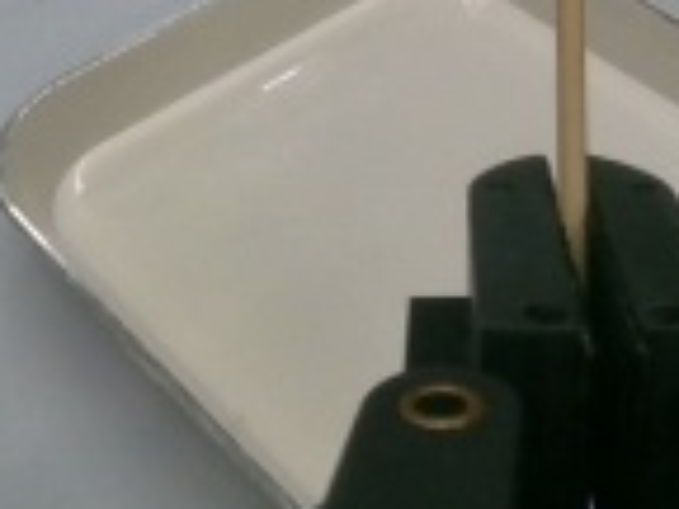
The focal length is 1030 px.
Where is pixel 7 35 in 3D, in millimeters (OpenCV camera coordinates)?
(-86, -58, 276)

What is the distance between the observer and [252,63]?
0.861 feet

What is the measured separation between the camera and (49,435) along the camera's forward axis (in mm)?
201

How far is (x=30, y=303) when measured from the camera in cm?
22.1

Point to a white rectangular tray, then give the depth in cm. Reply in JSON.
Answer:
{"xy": [73, 120], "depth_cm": 23.8}

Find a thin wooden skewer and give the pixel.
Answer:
(572, 21)

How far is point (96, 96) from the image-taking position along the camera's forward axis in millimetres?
241

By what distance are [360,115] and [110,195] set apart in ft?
0.202

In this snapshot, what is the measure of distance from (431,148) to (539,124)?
0.028 m

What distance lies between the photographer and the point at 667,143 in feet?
0.793

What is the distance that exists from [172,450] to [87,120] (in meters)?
0.084

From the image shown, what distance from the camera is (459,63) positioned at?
0.857 ft

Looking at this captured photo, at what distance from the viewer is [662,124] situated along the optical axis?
0.246 m

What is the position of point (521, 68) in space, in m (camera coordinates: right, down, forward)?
(0.047, -0.048, 0.260)

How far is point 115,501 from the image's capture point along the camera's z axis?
0.192 m

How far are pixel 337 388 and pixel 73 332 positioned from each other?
0.056 m
